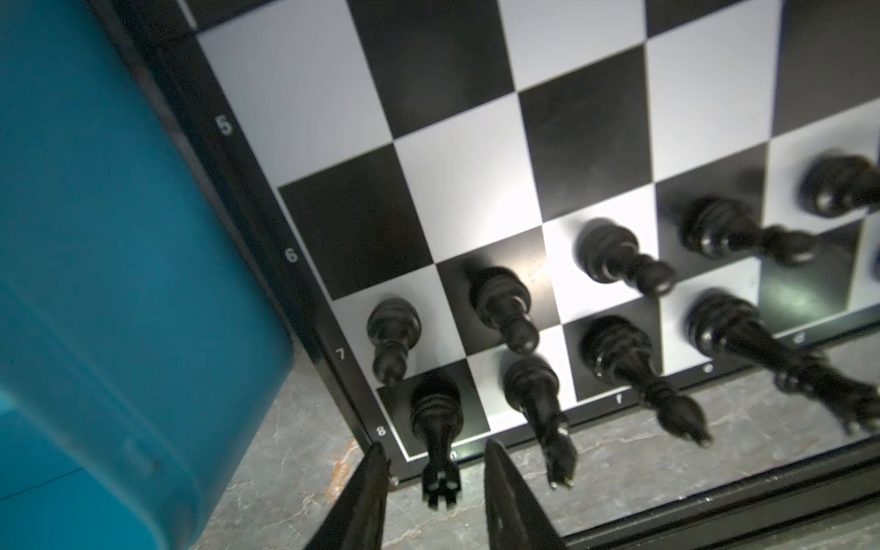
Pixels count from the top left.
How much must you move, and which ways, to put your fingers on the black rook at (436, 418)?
right 0.1 centimeters, up 1.0 centimeters, forward 0.6 centimeters
